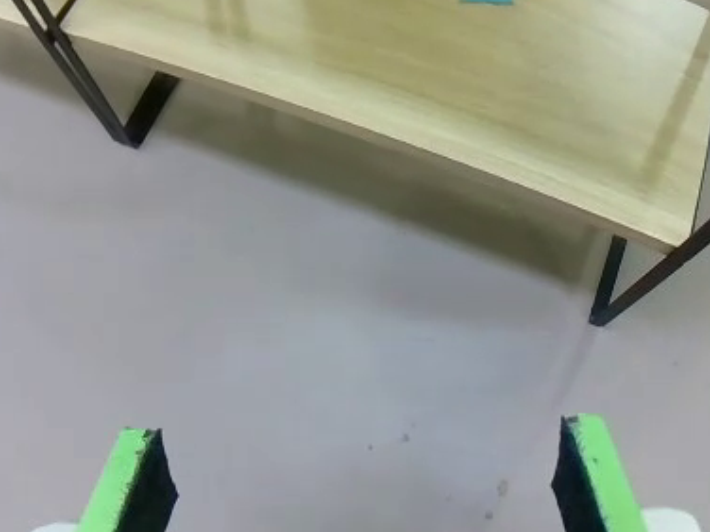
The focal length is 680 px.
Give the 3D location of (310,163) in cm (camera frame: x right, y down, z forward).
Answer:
(-3.5, -8.0, 52.9)

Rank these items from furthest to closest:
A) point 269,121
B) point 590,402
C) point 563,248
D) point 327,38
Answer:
point 269,121 → point 563,248 → point 590,402 → point 327,38

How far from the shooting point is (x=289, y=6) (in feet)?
1.261

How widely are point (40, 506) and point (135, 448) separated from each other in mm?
417

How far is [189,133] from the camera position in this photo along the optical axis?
0.542m

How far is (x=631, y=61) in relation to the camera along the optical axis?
36.4 cm

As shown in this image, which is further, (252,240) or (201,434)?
(252,240)

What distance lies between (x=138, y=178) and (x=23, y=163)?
0.376 feet

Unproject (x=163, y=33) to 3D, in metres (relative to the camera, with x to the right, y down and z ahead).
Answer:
(-0.115, -0.140, 0.382)

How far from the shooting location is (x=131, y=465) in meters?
0.117

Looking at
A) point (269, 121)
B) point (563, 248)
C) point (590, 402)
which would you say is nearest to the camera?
point (590, 402)

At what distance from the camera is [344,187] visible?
0.521 metres

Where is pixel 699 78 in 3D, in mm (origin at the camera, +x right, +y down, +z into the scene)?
(205, -110, 359)

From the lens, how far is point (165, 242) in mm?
515

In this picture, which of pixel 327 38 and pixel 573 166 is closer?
pixel 573 166

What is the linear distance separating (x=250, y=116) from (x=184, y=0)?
16.1cm

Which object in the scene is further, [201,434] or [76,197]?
[76,197]

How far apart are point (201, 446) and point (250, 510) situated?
0.058 m

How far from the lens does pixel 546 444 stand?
18.08 inches

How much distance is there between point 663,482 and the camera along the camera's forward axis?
0.445m

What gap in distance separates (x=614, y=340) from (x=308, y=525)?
0.257 metres

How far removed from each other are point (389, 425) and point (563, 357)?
134 mm

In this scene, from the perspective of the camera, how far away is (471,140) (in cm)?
35.2
